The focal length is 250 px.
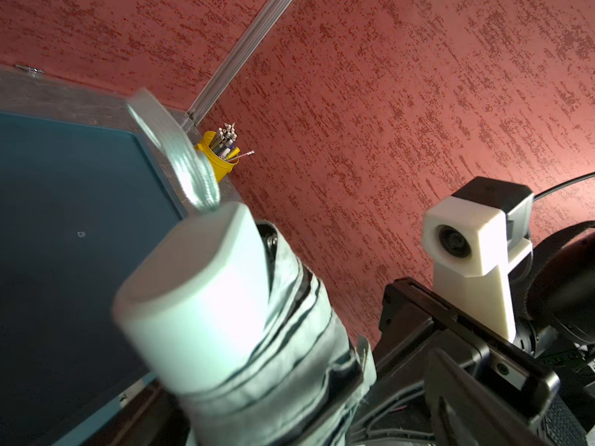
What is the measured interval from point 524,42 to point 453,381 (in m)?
0.72

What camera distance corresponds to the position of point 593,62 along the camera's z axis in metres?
0.46

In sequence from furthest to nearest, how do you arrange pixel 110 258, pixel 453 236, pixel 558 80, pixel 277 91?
1. pixel 277 91
2. pixel 558 80
3. pixel 110 258
4. pixel 453 236

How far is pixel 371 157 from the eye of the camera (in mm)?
661

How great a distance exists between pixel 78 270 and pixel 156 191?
0.10m

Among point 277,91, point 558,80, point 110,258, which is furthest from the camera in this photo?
point 277,91

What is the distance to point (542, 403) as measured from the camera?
11.9cm

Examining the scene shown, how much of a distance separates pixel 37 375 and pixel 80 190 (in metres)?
0.12

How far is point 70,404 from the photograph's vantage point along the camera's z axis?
0.450 ft

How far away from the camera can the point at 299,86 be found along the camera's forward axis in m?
0.71

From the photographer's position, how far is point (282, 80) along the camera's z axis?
724mm

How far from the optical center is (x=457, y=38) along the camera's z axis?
53.9 cm

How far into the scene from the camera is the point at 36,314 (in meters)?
0.15

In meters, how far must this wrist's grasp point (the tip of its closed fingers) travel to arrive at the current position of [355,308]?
0.71

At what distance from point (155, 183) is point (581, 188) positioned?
0.79m

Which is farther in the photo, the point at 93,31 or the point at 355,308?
the point at 355,308

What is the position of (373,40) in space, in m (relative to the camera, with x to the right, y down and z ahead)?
(0.190, -0.424, 0.609)

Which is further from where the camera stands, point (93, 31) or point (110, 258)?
point (93, 31)

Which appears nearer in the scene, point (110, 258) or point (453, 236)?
point (453, 236)

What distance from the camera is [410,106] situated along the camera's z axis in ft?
1.97

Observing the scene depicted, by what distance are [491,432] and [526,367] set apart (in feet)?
0.35

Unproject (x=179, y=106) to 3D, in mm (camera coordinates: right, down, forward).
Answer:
(-367, -344, 806)

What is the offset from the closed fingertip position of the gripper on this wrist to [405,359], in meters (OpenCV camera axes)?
(0.057, 0.024, 0.046)

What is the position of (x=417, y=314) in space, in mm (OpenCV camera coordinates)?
(79, 56, 159)

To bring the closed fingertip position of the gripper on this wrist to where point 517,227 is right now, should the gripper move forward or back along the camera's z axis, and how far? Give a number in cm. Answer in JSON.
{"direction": "forward", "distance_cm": 2.3}

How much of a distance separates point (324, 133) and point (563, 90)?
521mm

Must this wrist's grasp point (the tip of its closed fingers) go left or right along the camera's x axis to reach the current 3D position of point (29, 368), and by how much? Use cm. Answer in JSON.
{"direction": "left", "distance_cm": 14.0}
